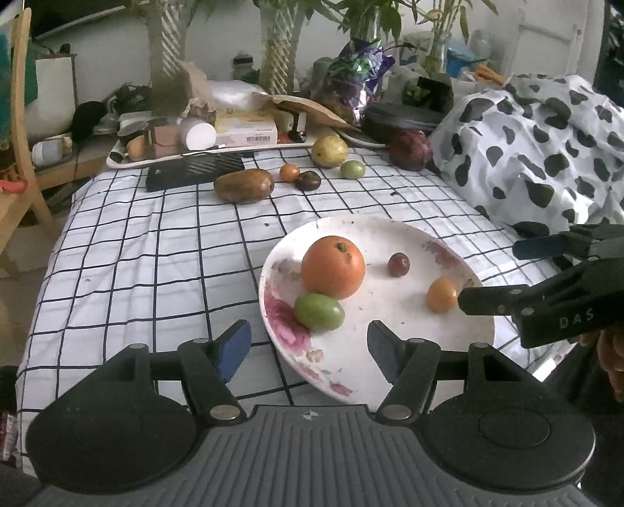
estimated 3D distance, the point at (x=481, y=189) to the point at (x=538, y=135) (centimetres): 25
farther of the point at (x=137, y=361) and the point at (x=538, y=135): point at (x=538, y=135)
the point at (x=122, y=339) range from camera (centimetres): 19
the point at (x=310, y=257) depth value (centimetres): 22
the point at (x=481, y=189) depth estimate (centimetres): 42
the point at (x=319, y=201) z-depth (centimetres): 37
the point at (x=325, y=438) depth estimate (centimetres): 5
